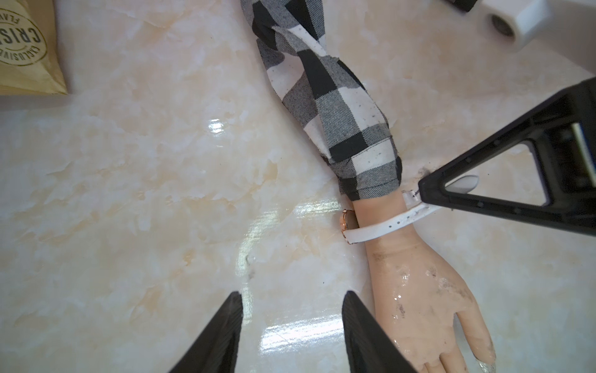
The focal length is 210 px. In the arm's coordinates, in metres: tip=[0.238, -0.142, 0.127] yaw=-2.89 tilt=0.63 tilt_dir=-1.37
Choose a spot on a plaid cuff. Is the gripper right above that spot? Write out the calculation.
Plaid cuff: pixel (321, 92)
Where the gripper would land: (291, 257)
Error right in the image ~ 0.022 m
Error up in the image ~ 0.125 m
Image right, in the arm's axes = (cos(yaw), sin(yaw)) = (cos(-2.89), sin(-2.89)) = (-0.969, -0.249)
Image up, in the arm's axes = (-sin(yaw), cos(yaw)) = (0.249, -0.969)
Move = error right * image right + error up * image up = 0.022 * (-0.969, -0.249) + 0.125 * (0.249, -0.969) = (0.010, -0.127) m
Target = tip + move = (0.238, -0.142) + (0.010, -0.127) = (0.248, -0.269) m
Length of the move = sqrt(0.010**2 + (-0.127)**2) = 0.127 m
Lined up (within 0.02 m)? 0.127 >= 0.02, so no
